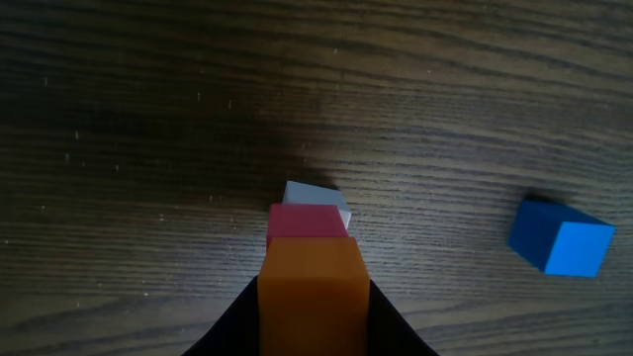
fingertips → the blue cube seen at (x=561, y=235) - 11.7 centimeters.
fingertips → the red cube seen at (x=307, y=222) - 2.6 centimeters.
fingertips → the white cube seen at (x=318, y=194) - 5.6 centimeters.
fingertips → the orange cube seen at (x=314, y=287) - 2.1 centimeters.
